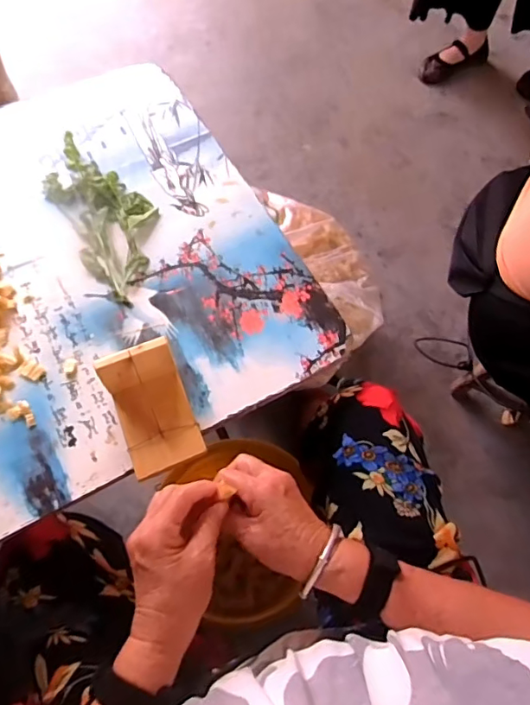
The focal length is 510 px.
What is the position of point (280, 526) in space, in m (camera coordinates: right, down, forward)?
(0.014, 0.151, 0.451)

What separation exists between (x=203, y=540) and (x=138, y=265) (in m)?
0.35

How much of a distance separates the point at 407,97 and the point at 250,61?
1.742 ft

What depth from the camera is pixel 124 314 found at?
610mm

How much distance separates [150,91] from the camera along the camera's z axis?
77.9cm

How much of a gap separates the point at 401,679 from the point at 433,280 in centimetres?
102.6

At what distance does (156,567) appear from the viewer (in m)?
0.41

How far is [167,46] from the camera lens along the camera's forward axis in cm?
156.0

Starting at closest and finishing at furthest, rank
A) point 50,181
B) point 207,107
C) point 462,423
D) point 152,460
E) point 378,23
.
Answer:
point 152,460, point 50,181, point 462,423, point 207,107, point 378,23

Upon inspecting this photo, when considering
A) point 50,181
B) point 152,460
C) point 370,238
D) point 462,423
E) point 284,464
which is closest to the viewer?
point 152,460

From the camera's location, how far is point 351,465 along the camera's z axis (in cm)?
57.3

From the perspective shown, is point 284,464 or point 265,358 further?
point 284,464

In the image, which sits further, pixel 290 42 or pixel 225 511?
pixel 290 42

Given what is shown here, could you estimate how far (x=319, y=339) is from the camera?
23.62 inches

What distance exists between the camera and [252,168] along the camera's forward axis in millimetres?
1378

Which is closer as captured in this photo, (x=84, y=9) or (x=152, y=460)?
(x=152, y=460)

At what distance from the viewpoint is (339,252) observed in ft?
3.10

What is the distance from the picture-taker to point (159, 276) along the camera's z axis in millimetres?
635

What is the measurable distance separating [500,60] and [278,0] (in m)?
0.79

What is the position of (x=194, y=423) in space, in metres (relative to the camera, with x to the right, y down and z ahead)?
(-0.073, 0.075, 0.544)

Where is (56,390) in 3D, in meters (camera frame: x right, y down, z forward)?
(-0.228, 0.041, 0.569)

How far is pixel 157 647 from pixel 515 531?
0.84 m

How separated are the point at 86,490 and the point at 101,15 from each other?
63.78 inches
